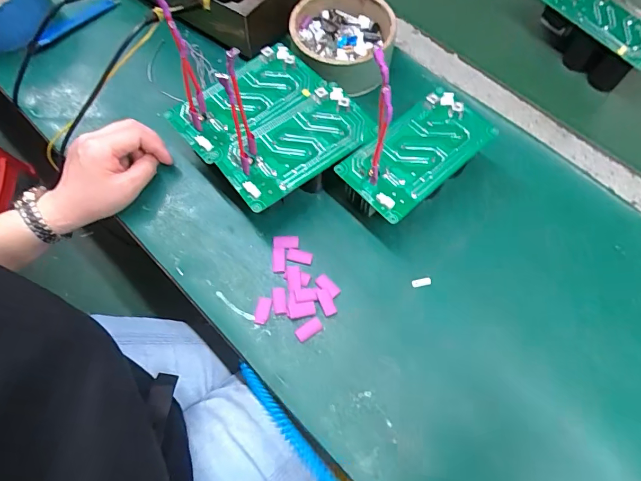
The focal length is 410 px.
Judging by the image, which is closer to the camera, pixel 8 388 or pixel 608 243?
pixel 8 388

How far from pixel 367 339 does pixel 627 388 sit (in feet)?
0.762

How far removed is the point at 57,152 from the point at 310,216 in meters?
0.297

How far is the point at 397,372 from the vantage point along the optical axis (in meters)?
0.368

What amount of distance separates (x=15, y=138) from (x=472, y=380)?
1.561 metres

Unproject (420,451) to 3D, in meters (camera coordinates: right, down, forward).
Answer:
(0.083, 0.175, 0.339)

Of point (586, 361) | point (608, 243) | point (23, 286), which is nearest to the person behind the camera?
point (23, 286)

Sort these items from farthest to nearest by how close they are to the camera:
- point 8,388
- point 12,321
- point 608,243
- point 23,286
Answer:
1. point 608,243
2. point 23,286
3. point 12,321
4. point 8,388

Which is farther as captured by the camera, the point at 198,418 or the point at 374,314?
the point at 198,418

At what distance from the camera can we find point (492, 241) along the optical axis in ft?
1.363

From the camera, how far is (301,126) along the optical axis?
1.350 feet

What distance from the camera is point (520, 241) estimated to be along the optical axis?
0.411 meters

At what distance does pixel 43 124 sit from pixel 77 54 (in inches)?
4.49

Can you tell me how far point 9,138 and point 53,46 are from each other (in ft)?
3.522

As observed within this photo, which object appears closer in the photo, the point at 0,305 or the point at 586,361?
the point at 0,305

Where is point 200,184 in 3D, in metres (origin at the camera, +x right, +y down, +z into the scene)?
(-0.132, -0.061, 0.449)

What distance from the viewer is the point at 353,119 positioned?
418mm

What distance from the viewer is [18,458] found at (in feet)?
0.607

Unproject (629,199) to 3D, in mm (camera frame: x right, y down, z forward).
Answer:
(327, -43, 432)

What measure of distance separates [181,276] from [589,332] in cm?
38.9

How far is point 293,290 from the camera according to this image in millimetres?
393

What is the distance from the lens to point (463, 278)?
15.81 inches

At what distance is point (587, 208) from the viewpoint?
0.421 metres
